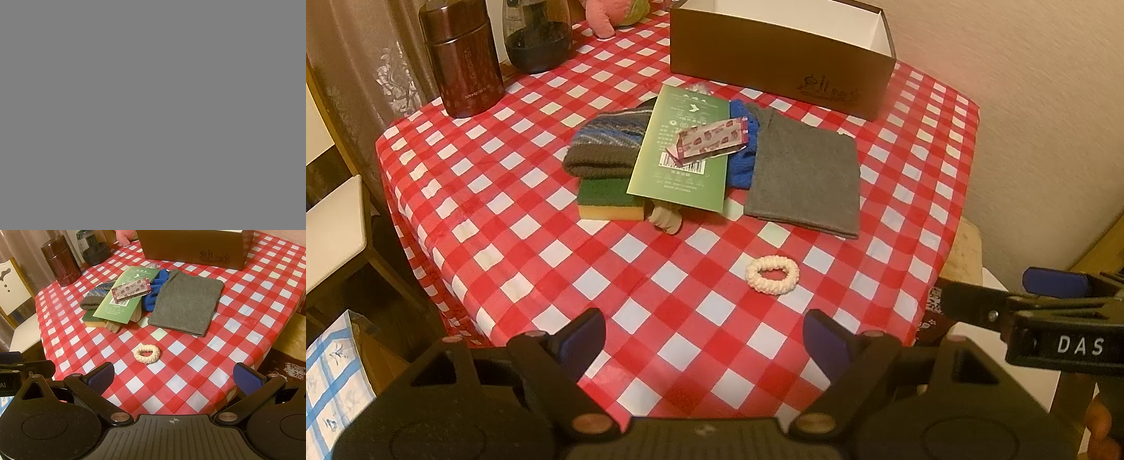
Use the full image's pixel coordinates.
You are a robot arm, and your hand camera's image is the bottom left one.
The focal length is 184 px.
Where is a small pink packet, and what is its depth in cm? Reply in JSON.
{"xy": [131, 291], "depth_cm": 41.0}
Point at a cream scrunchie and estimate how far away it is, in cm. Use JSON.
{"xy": [146, 353], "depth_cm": 36.3}
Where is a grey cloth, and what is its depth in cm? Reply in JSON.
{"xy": [186, 304], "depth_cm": 41.2}
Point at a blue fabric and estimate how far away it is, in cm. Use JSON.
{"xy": [157, 287], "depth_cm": 44.5}
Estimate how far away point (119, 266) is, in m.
0.639
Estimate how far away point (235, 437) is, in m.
0.046
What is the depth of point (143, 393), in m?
0.306
